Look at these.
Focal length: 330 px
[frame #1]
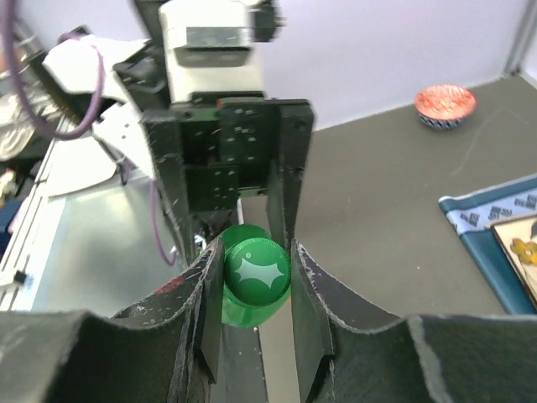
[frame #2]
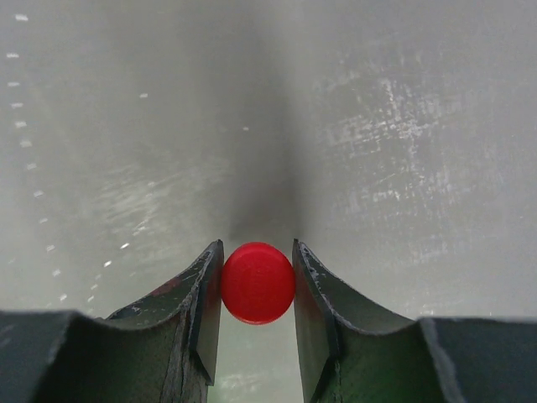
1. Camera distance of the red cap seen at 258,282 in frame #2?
About 0.127 metres.
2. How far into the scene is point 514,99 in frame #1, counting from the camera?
0.730 metres from the camera.
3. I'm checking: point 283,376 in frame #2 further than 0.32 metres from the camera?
no
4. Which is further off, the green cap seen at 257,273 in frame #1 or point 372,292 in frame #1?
Point 372,292 in frame #1 is more distant.
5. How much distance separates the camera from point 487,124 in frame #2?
Maybe 0.131 metres.
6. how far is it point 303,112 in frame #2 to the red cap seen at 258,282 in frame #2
0.071 metres
